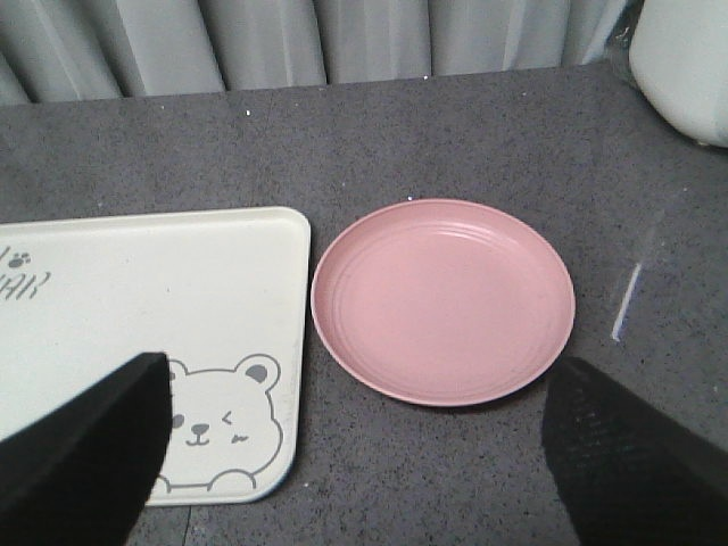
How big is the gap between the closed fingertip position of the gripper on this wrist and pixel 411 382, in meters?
0.291

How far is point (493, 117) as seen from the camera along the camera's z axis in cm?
63.3

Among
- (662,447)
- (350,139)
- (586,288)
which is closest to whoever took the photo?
(662,447)

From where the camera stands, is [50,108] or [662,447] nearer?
[662,447]

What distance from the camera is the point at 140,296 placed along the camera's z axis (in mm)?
483

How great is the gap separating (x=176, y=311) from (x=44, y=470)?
412 mm

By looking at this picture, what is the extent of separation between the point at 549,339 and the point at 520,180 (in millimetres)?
204

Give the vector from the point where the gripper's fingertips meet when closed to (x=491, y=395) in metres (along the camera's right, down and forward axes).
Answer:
(0.085, 0.063, 0.256)

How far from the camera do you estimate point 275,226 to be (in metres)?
0.526

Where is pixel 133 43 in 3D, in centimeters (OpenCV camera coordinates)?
(-26.8, -24.8, 66.5)

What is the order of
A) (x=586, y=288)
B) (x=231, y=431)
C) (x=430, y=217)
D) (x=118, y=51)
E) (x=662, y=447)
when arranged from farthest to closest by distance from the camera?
(x=118, y=51) → (x=430, y=217) → (x=586, y=288) → (x=231, y=431) → (x=662, y=447)

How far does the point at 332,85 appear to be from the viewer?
70.4 cm

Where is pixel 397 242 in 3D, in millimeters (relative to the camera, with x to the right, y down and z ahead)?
(30, -11, 492)

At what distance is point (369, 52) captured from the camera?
68.9 centimetres

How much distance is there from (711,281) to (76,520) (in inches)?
19.47

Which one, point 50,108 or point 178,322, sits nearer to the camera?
point 178,322

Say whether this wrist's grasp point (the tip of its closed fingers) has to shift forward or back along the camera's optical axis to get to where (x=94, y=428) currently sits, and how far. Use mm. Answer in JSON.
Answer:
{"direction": "back", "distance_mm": 34}

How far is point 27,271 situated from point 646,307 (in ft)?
1.731

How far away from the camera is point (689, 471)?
77mm

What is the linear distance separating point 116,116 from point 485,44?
17.81 inches

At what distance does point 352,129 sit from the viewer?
63.7 cm

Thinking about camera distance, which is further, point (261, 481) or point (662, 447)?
point (261, 481)

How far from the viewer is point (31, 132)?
67.9 centimetres

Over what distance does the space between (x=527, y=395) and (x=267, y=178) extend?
336 mm

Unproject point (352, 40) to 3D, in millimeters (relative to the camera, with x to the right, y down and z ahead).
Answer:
(-14, -258, 681)

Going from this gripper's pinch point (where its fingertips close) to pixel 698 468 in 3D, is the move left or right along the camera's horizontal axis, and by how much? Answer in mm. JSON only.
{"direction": "right", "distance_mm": 46}

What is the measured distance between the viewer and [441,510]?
0.355 metres
